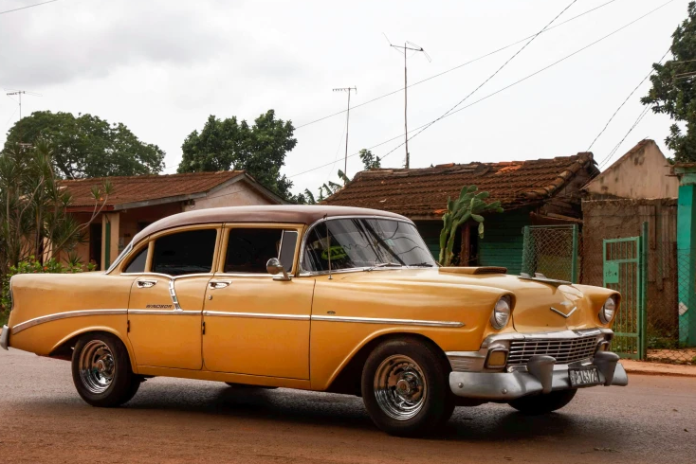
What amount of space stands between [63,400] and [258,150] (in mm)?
31544

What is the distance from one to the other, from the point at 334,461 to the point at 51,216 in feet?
53.1

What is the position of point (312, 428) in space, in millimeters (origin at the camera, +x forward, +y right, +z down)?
(7101, -273, 1512)

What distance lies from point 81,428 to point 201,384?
2.85m

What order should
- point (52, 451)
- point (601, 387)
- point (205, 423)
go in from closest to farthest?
point (52, 451) → point (205, 423) → point (601, 387)

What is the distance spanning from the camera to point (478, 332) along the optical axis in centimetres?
617

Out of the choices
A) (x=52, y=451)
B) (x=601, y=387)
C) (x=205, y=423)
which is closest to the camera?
(x=52, y=451)

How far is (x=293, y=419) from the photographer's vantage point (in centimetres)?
753

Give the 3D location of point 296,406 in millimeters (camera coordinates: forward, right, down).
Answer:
(8299, -464, 1571)

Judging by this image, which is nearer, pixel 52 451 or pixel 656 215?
pixel 52 451

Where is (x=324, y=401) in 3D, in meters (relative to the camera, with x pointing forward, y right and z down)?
(8.69, -0.22, 1.59)

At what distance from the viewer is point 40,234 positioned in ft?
66.9

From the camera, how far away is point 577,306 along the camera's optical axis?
7040 millimetres

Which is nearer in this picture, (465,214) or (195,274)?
(195,274)

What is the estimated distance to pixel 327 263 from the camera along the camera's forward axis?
7171mm

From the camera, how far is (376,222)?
7642 mm

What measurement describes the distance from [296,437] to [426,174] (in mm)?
17889

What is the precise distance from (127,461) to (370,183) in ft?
64.2

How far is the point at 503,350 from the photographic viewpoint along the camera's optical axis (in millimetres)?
6180

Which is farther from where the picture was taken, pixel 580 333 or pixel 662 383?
pixel 662 383

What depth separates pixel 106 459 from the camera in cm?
579

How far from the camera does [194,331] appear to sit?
24.6 feet

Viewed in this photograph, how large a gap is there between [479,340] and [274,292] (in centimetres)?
176
